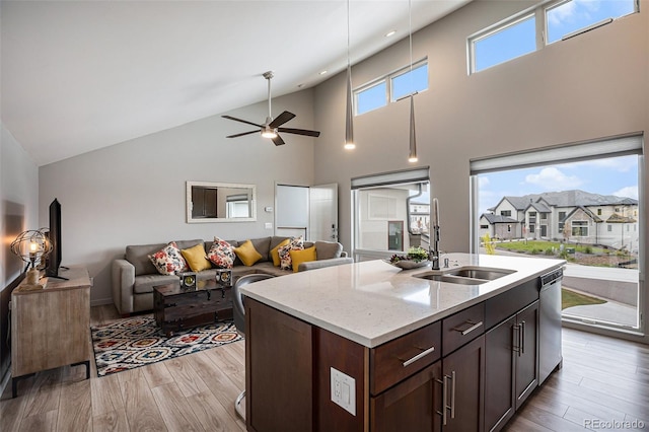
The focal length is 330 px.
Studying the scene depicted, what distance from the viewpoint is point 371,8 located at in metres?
3.70

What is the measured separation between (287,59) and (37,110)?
102 inches

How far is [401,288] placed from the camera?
1.81 meters

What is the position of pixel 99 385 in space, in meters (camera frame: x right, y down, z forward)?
(-1.72, 1.30, 2.49)

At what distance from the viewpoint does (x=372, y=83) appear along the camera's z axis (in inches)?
234

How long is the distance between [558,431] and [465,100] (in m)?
3.90

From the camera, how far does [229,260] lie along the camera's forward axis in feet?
17.6

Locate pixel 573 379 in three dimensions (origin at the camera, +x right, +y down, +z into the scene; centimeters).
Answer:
(195, 128, 254)

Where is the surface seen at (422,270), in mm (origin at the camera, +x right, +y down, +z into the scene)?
(716, 397, 2381)

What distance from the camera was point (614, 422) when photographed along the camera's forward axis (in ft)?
6.68

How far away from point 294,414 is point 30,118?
2.87m

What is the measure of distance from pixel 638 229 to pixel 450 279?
2.61 metres

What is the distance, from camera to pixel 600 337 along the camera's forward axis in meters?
3.43

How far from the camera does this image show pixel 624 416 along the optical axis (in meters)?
2.09

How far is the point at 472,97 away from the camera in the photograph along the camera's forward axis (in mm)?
4449

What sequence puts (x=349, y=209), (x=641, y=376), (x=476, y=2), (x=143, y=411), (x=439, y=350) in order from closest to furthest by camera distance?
(x=439, y=350), (x=143, y=411), (x=641, y=376), (x=476, y=2), (x=349, y=209)

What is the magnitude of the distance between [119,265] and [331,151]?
13.9ft

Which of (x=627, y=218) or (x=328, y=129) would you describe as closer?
(x=627, y=218)

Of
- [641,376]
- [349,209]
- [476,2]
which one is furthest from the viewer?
[349,209]

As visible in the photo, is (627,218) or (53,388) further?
(627,218)

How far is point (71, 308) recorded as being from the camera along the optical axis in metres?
2.53

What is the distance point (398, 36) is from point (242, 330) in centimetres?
483

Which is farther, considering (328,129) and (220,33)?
(328,129)
